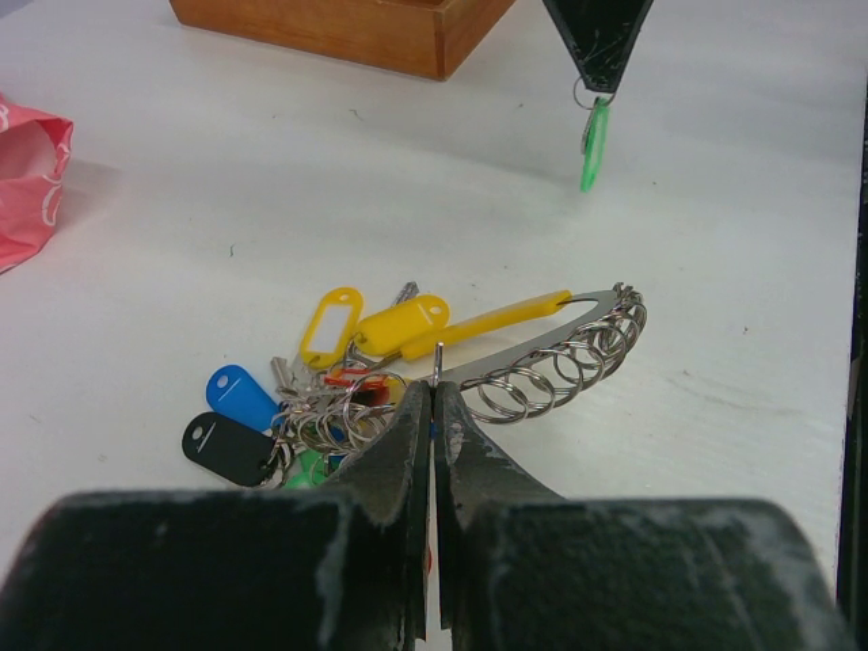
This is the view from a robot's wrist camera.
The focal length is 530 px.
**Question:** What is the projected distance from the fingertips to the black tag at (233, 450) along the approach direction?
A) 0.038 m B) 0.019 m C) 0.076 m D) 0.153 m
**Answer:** B

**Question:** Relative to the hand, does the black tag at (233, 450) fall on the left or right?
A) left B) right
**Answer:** A

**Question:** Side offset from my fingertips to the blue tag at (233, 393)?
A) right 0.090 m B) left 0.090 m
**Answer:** B

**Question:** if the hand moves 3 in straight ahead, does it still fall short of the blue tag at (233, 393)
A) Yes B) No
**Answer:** B

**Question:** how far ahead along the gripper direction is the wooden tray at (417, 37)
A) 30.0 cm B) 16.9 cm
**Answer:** A

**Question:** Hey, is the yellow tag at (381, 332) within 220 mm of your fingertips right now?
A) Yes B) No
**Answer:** A

